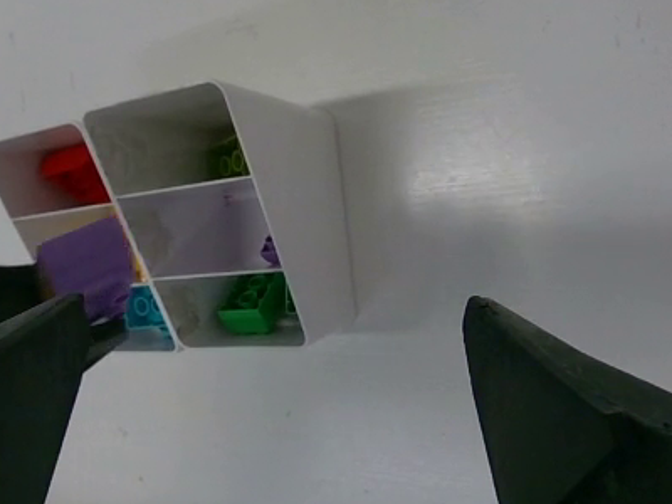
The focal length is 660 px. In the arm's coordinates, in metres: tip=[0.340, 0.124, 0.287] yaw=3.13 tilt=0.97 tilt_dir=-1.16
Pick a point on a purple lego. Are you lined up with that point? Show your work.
Purple lego: pixel (88, 261)
Where the gripper would land if lowered straight down: (531, 252)
Gap right in the image ≈ -0.115 m
Gap up in the image ≈ 0.004 m
Image right, in the arm's axes = (cos(yaw), sin(yaw)) = (cos(3.13), sin(3.13)) = (-1.000, 0.012)
Image up, in the arm's axes = (-sin(yaw), cos(yaw)) = (-0.012, -1.000)
Move = gap right × image right + gap up × image up = -0.115 × (-1.000, 0.012) + 0.004 × (-0.012, -1.000) = (0.115, -0.005) m
Target = tip + move = (0.340, 0.124) + (0.115, -0.005) = (0.455, 0.119) m
Distance to move = √(0.115² + (-0.005)²) = 0.115 m
Lined up (within 0.02 m)? 0.115 ≥ 0.02, so no
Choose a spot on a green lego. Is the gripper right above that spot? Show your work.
Green lego: pixel (252, 308)
Where the gripper would land if lowered straight down: (531, 252)
Gap right in the image ≈ -0.167 m
Gap up in the image ≈ -0.040 m
Image right, in the arm's axes = (cos(yaw), sin(yaw)) = (cos(3.13), sin(3.13)) = (-1.000, 0.012)
Image up, in the arm's axes = (-sin(yaw), cos(yaw)) = (-0.012, -1.000)
Move = gap right × image right + gap up × image up = -0.167 × (-1.000, 0.012) + (-0.040) × (-0.012, -1.000) = (0.167, 0.038) m
Target = tip + move = (0.340, 0.124) + (0.167, 0.038) = (0.507, 0.162) m
Distance to move = √(0.167² + 0.038²) = 0.171 m
Lined up (within 0.02 m)? 0.171 ≥ 0.02, so no
